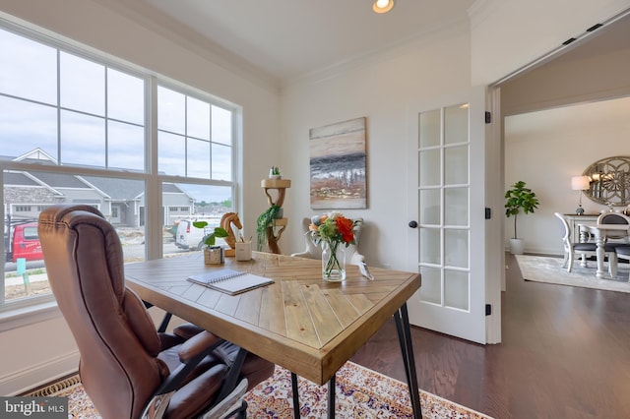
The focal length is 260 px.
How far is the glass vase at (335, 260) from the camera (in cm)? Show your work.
Edge pixels: (333, 243), (333, 282)
True span ≈ 18.9 cm
Apparent span = 282 − 243 = 39 px
Distance = focal length × true span / apparent span = 260 × 18.9 / 39 = 126.0 cm
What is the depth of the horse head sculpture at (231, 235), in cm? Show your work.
Edge pixels: (222, 215), (235, 248)
True span ≈ 24.9 cm
Apparent span = √((235 − 222)² + (248 − 215)²) = 35 px
Distance = focal length × true span / apparent span = 260 × 24.9 / 35 = 185.0 cm
